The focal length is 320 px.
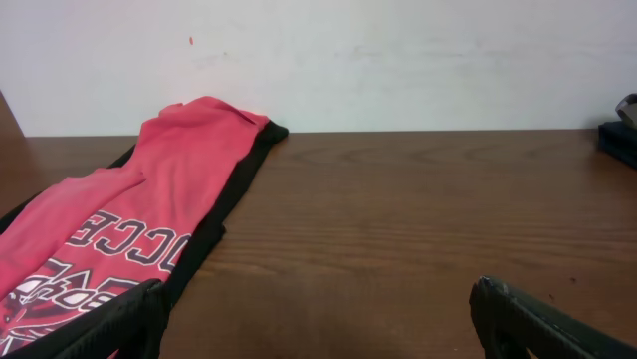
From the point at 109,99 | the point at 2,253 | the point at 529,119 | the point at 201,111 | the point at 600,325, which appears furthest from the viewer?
the point at 529,119

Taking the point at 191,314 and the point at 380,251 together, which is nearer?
the point at 191,314

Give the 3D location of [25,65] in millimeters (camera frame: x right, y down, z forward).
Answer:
(-505, -195, 547)

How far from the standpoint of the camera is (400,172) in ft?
1.605

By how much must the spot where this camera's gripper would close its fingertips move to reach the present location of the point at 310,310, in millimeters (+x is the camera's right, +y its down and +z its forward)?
(-9, 81, 189)

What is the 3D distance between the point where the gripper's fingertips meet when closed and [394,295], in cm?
22.5

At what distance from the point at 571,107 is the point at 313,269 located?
2.002 ft

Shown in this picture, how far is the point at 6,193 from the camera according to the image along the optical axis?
1.451ft

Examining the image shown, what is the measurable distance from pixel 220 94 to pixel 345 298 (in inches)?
17.26

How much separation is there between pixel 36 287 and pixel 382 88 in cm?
53.6

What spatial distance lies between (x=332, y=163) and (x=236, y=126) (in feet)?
0.584

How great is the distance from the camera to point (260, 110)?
0.599m

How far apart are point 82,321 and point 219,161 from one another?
0.438 m

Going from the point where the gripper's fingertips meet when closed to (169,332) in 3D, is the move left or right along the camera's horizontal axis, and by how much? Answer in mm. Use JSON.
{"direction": "left", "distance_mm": 125}

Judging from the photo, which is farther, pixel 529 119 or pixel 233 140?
pixel 529 119

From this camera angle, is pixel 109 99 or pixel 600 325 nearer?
pixel 600 325

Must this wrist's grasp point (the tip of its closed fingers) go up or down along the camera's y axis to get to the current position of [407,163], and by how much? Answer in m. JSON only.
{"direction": "up", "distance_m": 0.061}

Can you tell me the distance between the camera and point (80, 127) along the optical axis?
1.988ft

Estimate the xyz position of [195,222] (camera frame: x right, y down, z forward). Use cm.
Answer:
(-14.2, 4.8, 36.4)

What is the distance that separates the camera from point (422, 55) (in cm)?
55.6

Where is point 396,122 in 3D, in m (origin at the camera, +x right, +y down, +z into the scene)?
(0.144, -0.110, 0.618)

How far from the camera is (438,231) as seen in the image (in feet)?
1.227

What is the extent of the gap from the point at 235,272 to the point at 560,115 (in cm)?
66.2

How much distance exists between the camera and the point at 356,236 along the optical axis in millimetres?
366

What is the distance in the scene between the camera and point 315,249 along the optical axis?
349 millimetres

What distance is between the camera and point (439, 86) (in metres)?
0.584

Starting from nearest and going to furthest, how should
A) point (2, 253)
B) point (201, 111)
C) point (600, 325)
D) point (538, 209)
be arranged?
point (600, 325) → point (2, 253) → point (538, 209) → point (201, 111)
